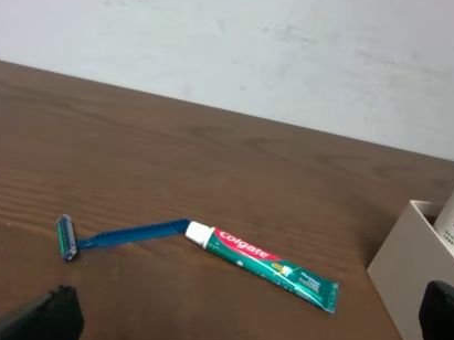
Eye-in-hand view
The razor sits 32.4 centimeters from the camera.
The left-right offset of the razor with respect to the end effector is 10.6 centimeters left.
